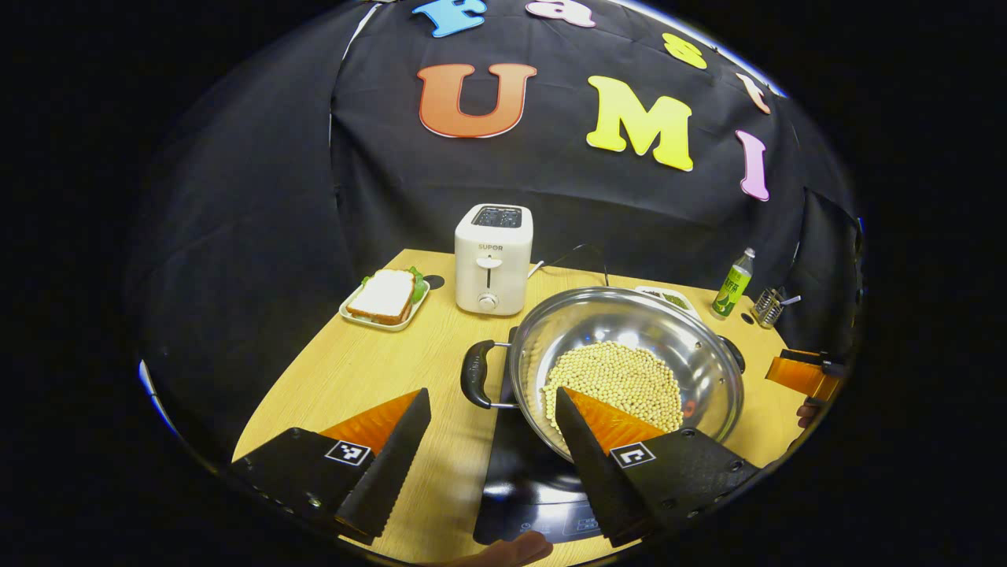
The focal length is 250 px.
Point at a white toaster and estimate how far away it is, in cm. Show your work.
Location: (494, 227)
Edges: (455, 255), (529, 262)
Size in the image = √((529 − 455)² + (262 − 255)²) = 74 px
Real size ≈ 11.6 cm
Depth = focal length × real size ÷ size in the image = 250 × 11.6 ÷ 74 = 39.2 cm
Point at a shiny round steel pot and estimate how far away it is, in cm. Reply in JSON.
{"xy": [610, 313], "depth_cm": 33.8}
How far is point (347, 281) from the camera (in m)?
0.70
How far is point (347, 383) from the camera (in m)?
0.30
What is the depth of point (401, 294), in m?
0.45
